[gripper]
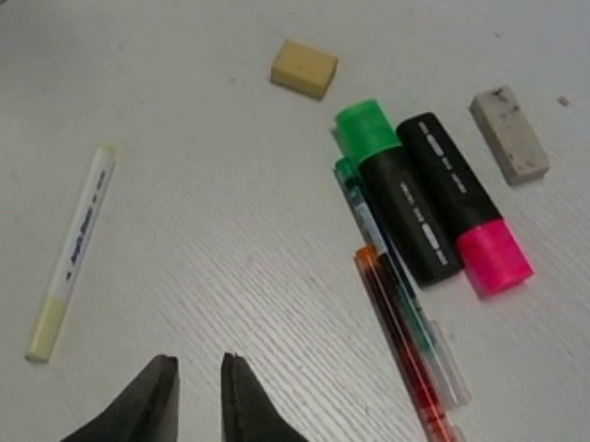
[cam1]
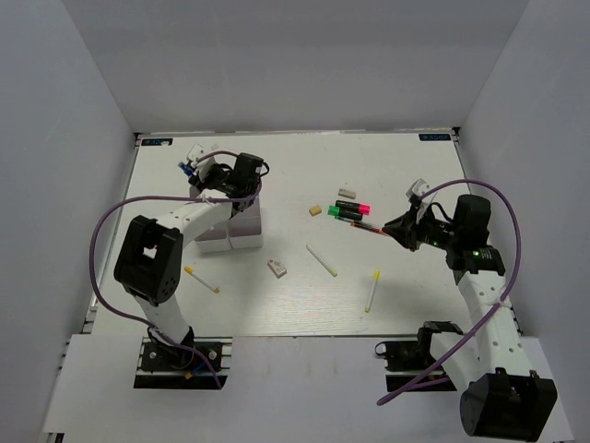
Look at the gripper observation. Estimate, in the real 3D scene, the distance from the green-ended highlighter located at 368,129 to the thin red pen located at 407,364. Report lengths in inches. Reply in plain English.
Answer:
~5.0 inches
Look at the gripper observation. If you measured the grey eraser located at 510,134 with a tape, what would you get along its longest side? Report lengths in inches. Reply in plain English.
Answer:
I'd put the grey eraser located at 510,134 at 2.2 inches.
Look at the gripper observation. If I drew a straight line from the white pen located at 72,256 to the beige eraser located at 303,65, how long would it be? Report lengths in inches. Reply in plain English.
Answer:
Roughly 6.6 inches in a straight line.
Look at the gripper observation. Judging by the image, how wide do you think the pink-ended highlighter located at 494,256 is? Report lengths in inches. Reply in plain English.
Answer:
Probably around 1.0 inches.
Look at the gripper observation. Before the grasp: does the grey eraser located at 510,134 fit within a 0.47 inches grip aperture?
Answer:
no
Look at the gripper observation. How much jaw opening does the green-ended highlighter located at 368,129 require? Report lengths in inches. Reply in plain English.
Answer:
About 1.1 inches, judging by the image.
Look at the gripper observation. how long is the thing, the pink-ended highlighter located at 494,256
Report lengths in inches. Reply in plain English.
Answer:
Looks like 4.1 inches.
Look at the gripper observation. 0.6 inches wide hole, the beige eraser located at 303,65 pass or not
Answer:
no
